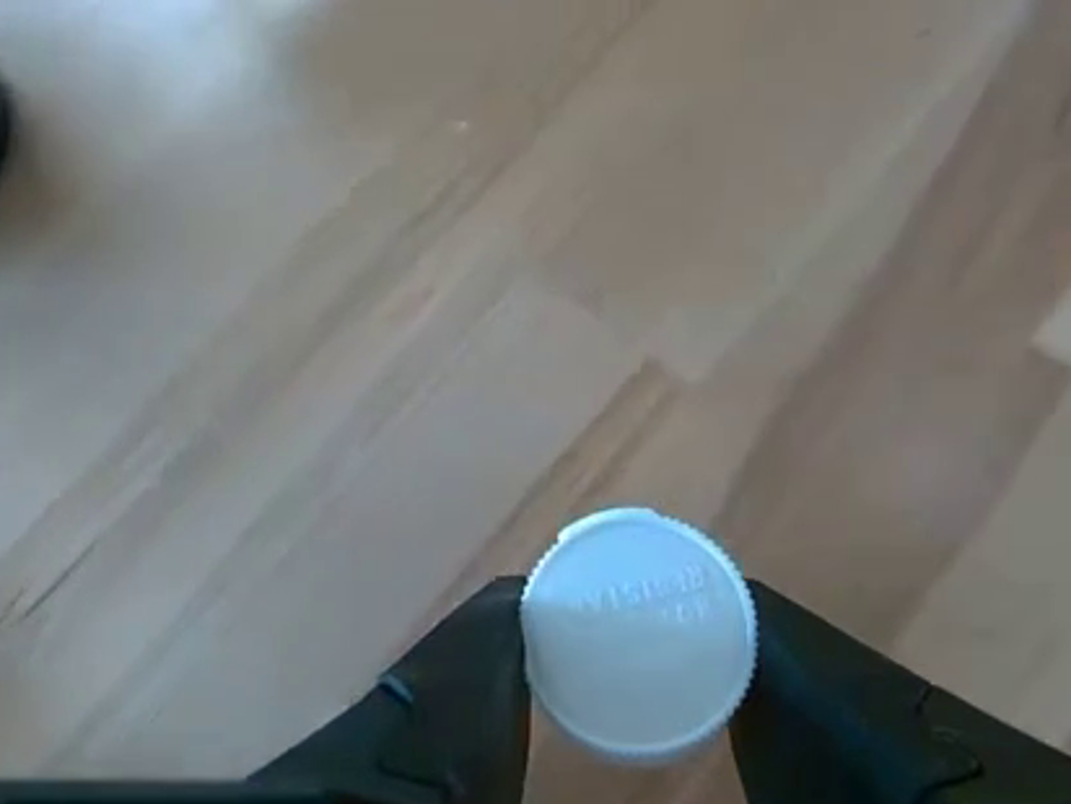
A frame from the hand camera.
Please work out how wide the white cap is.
The physical width of the white cap comes out to 0.026 metres.
